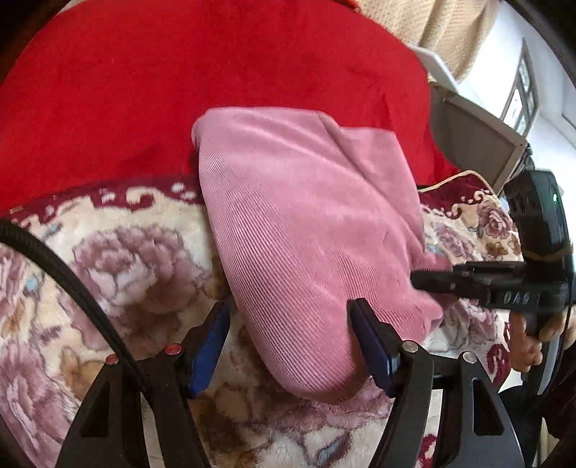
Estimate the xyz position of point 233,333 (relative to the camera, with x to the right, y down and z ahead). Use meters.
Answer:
(-0.039, 0.064, 0.153)

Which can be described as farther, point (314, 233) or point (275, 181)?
point (275, 181)

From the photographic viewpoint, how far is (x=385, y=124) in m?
0.429

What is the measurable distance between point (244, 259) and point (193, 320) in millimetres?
75

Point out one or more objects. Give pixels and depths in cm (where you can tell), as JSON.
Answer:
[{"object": "beige curtain", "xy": [449, 28]}, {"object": "red blanket", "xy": [215, 72], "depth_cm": 28.2}, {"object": "pink corduroy garment", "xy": [302, 223], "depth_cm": 13.3}, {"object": "floral blanket", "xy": [119, 266], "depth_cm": 15.2}, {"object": "grey chair", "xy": [475, 140]}]

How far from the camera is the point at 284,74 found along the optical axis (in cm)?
32.7

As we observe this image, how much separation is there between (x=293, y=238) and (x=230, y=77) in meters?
0.357

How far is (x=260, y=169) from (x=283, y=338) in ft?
0.408

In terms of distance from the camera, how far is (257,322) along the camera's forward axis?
106 millimetres

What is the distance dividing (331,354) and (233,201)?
0.113 metres

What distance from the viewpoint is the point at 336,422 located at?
0.114m

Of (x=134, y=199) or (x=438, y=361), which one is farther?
(x=134, y=199)

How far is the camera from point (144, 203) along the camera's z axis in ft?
0.688

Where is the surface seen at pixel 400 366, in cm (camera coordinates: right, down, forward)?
(4.2, 4.4, 6.5)

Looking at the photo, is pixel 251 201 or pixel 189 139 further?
pixel 189 139

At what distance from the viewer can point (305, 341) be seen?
0.301 ft

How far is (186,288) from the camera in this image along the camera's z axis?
0.549 ft

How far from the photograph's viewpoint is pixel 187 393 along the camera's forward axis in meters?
0.057
